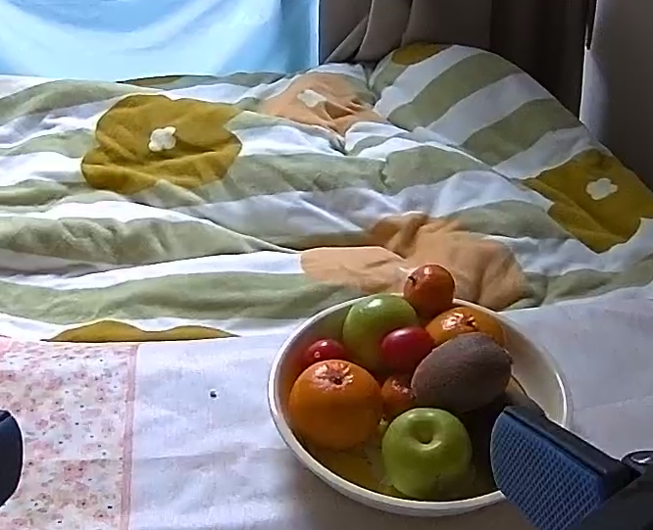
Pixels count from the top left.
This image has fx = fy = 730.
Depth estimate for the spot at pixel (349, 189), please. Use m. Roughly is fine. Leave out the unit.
1.03
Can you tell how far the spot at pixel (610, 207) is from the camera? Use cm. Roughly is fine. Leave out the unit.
104
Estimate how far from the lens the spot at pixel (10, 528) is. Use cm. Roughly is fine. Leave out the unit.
39
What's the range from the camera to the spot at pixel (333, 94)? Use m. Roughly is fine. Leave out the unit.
1.35
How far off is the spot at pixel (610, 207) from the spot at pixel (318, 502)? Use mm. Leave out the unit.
780
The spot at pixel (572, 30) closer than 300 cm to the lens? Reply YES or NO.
YES.
